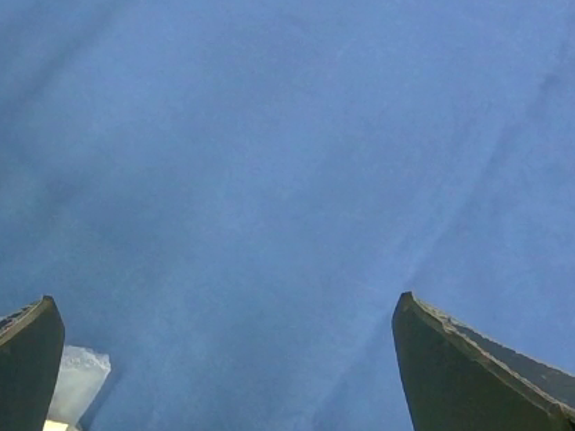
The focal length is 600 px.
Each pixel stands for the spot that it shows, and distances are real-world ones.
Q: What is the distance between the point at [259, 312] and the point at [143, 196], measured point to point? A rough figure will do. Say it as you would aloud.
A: eight centimetres
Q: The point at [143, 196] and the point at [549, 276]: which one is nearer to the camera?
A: the point at [143, 196]
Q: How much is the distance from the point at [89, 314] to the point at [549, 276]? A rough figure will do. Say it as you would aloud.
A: twenty-seven centimetres
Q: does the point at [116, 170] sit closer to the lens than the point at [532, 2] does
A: yes
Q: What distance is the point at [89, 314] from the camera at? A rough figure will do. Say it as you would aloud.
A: twenty-seven centimetres
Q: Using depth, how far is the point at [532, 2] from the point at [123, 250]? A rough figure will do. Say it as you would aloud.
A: thirty-three centimetres
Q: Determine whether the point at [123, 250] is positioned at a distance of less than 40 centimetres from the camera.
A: yes
